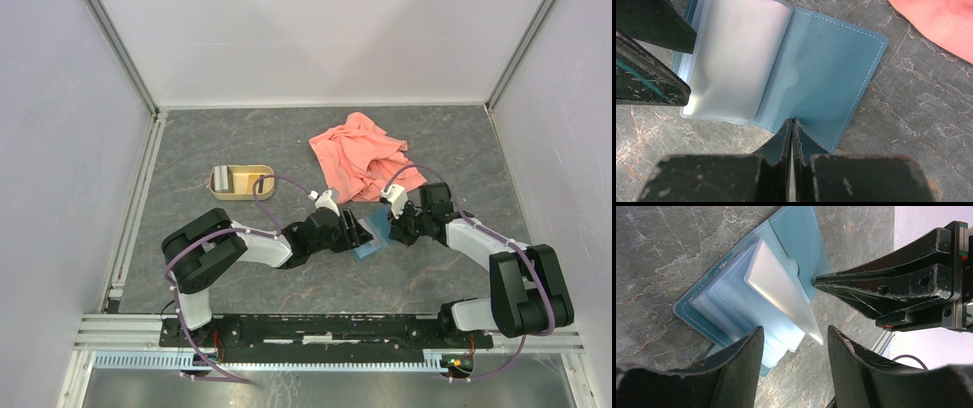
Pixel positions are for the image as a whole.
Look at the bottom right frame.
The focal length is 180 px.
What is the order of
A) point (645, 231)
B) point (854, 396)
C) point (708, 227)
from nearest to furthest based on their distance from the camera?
point (854, 396) → point (645, 231) → point (708, 227)

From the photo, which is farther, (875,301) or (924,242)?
(875,301)

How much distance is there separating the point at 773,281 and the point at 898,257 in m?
0.104

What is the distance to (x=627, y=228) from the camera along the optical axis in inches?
3.74

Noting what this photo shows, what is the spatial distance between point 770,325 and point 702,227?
0.089 metres

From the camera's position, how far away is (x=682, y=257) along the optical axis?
0.378ft

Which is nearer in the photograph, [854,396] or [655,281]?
[854,396]

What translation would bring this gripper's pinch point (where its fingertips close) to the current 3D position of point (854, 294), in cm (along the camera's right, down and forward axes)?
(6.1, -3.2, 3.9)

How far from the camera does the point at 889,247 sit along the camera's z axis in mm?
447

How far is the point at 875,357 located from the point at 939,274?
81mm

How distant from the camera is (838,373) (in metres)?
0.108

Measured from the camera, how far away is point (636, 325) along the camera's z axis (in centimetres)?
10.2

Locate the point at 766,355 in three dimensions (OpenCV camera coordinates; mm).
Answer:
(-28, 44, 165)

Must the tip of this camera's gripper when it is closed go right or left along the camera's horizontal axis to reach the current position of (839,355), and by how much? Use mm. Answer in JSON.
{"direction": "right", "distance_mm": 26}

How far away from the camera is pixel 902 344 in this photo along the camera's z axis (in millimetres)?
600

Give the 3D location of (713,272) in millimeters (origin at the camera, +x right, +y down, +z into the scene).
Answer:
(-60, -25, 129)

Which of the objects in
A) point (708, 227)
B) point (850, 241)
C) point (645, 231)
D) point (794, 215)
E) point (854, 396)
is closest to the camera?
point (854, 396)

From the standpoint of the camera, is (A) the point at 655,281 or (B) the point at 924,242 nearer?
(A) the point at 655,281

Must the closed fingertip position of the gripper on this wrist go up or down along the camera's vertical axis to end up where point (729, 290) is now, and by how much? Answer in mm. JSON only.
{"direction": "up", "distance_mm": 30}

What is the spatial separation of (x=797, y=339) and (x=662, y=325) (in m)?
0.111

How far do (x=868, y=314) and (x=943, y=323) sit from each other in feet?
0.276

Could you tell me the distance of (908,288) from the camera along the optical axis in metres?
0.135

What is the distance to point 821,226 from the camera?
0.224 m

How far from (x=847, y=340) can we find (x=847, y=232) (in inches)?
8.70

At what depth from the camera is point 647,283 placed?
0.104 m

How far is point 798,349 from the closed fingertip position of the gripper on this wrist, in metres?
0.074

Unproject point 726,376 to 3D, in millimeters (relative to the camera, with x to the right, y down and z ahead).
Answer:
(-27, 26, 68)
